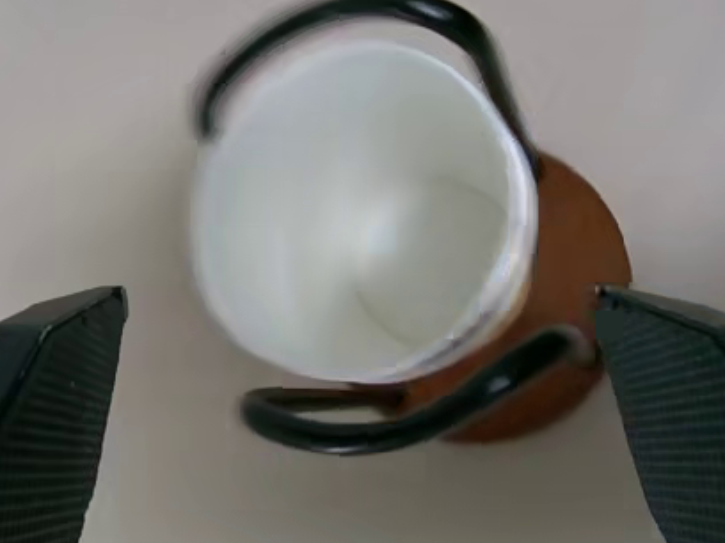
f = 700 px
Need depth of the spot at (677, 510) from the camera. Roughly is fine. 3 in
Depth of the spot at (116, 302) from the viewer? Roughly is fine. 4 in
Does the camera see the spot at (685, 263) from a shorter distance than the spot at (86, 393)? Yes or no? no
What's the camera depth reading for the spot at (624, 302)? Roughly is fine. 4 in
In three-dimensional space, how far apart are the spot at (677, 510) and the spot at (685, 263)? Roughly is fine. 7 in
